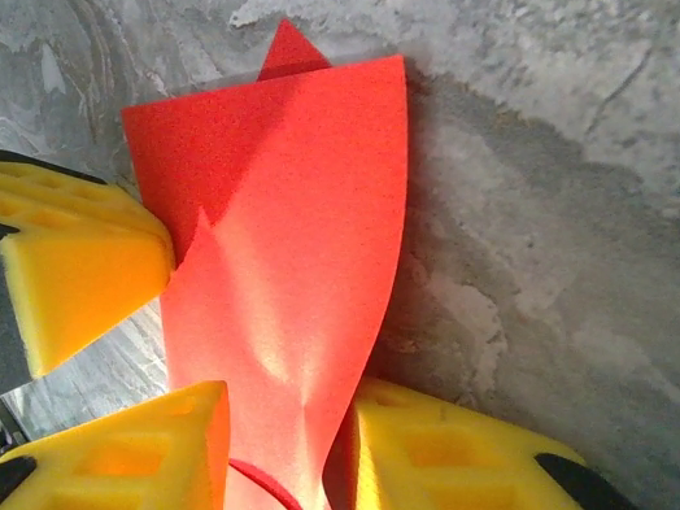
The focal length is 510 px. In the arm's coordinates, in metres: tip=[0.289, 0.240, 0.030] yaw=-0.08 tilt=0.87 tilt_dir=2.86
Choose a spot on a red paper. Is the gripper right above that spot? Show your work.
Red paper: at (275, 177)
Where the gripper would land: (315, 383)
Error right in the picture ~ -0.012 m
Error up in the picture ~ 0.039 m
Picture right, in the arm's axes = (cos(yaw), sin(yaw)) = (cos(-0.08), sin(-0.08)) = (0.997, -0.080)
Picture up, in the arm's axes = (-sin(yaw), cos(yaw)) = (0.080, 0.997)
Move = error right * picture right + error up * picture up = -0.012 * (0.997, -0.080) + 0.039 * (0.080, 0.997) = (-0.009, 0.040) m
New position = tip + move = (0.289, 0.240) + (-0.009, 0.040) = (0.280, 0.280) m
Distance to move = sqrt((-0.009)**2 + 0.040**2) = 0.041 m
Lined up (within 0.02 m)? 0.041 >= 0.02, so no
